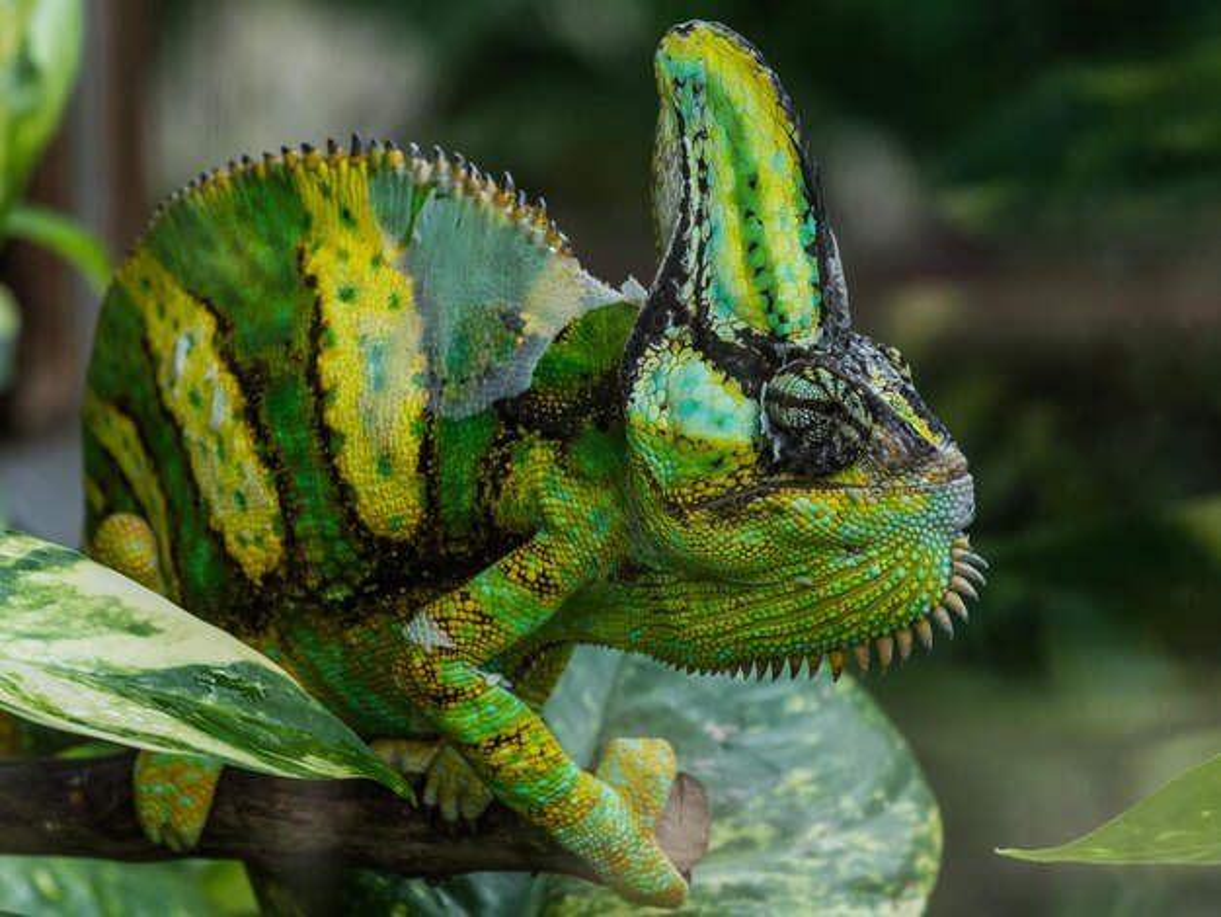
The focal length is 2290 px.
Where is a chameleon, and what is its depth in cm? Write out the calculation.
Location: (513, 451)
Edges: (84, 443), (966, 467)
Size in the image = √((966 - 84)² + (467 - 443)²) = 882 px
Actual size ≈ 13.5 cm
Distance from the camera = focal length · actual size / size in the image = 2290 · 13.5 / 882 = 35.1 cm
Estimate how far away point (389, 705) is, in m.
0.375
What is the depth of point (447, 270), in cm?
35.5
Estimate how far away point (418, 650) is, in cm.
34.5
